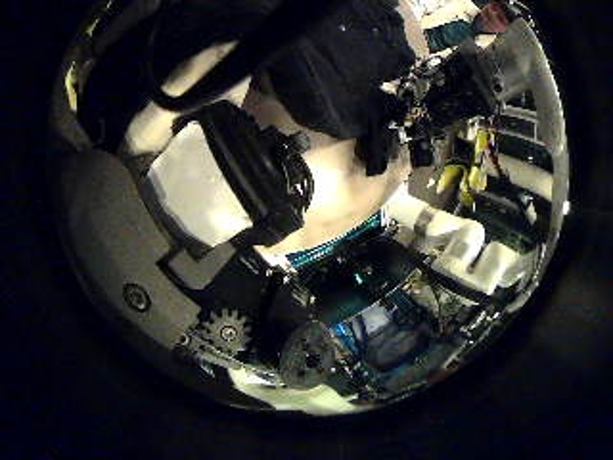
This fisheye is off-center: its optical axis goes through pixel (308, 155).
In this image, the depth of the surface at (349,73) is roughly 22.8 cm.
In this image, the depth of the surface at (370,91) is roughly 25.2 cm.
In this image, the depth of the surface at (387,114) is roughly 27.6 cm.
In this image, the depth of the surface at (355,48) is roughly 22.0 cm.
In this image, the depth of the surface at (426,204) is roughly 34.1 cm.
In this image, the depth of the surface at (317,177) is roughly 25.6 cm.
